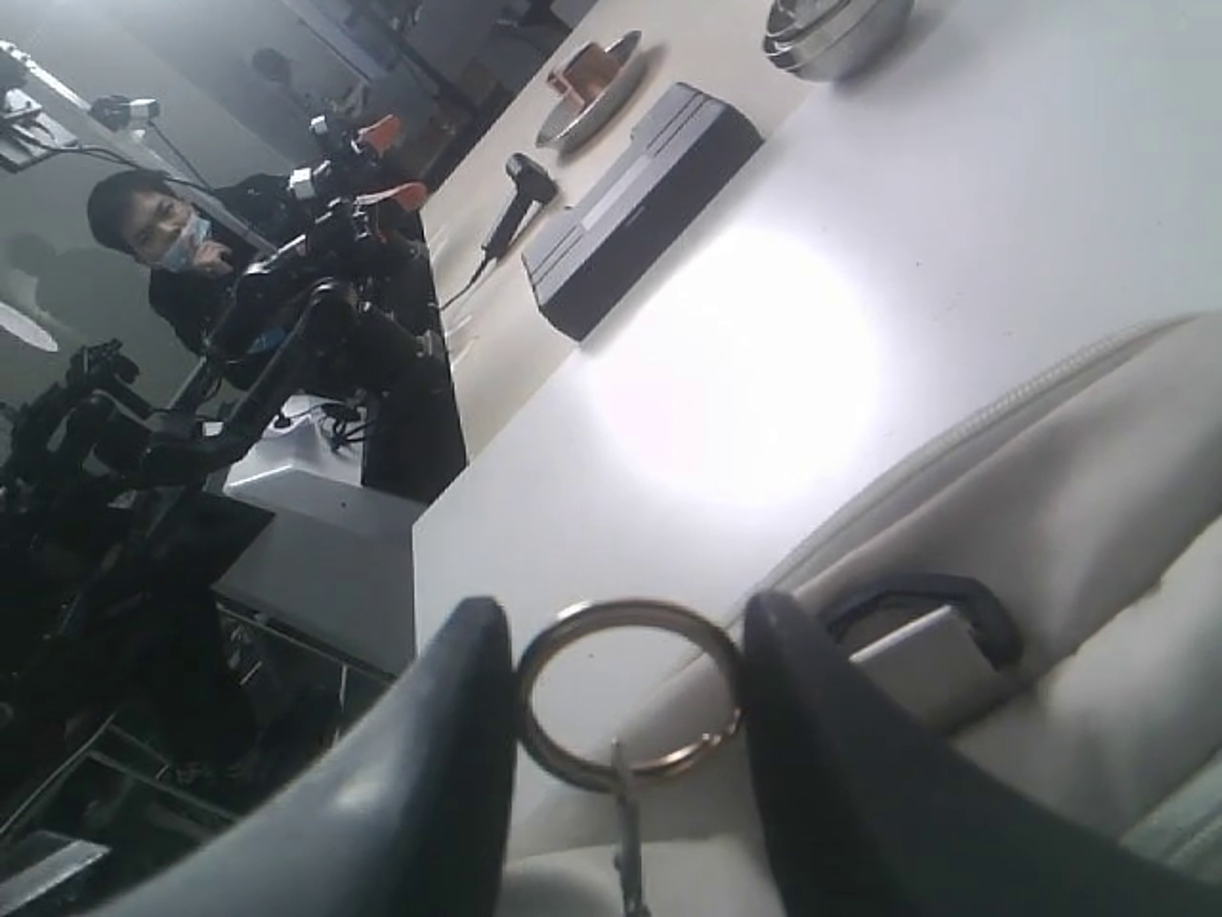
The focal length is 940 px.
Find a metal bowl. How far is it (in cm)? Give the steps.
Pixel: (829, 29)
Endpoints: (762, 42), (888, 42)
Apparent span = 888 - 762 = 126 px
True span ≈ 11.4 cm
Depth = focal length × true span / apparent span = 940 × 11.4 / 126 = 85.0 cm
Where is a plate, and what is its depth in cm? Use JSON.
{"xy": [568, 127], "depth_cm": 157.8}
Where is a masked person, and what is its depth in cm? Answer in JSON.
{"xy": [165, 220], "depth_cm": 241.1}
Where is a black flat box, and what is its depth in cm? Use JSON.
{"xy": [638, 201], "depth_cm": 94.3}
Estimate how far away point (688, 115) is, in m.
0.99
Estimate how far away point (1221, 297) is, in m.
0.41
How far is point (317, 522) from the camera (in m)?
1.50
